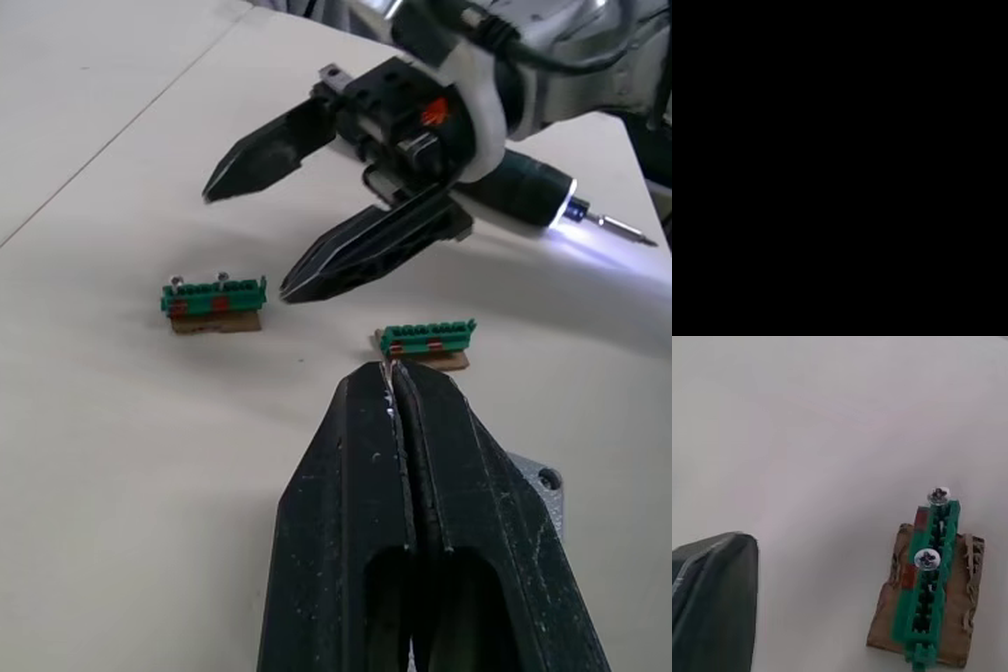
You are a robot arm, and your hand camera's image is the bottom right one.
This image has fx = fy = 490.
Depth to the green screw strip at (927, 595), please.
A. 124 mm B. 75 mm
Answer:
A. 124 mm
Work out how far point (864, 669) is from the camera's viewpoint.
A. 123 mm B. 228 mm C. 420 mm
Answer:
A. 123 mm
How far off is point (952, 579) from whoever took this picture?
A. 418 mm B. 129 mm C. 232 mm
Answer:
B. 129 mm
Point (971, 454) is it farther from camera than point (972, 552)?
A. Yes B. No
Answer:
A. Yes
